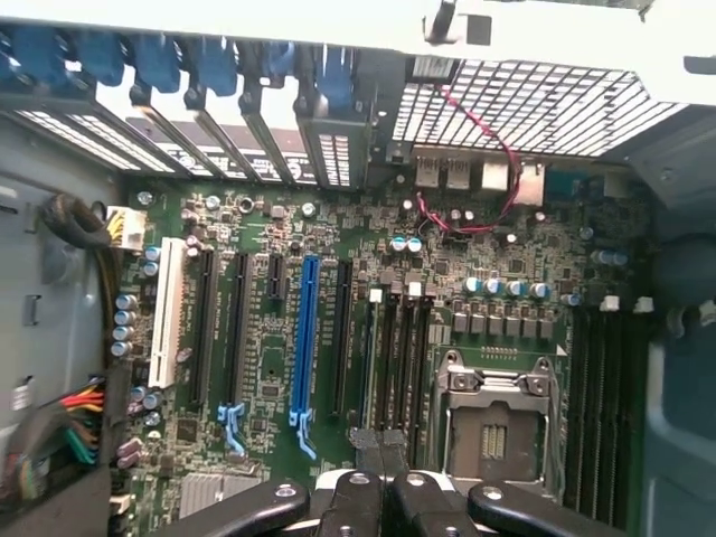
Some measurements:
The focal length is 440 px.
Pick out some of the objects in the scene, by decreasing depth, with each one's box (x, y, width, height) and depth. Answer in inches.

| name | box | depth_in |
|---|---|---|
| green motherboard | [122, 171, 528, 365] | 10.1 |
| red black wire | [417, 86, 105, 148] | 9.2 |
| multicolored cable bundle | [60, 385, 44, 79] | 9.2 |
| multicolored cable bundle | [8, 456, 32, 44] | 7.6 |

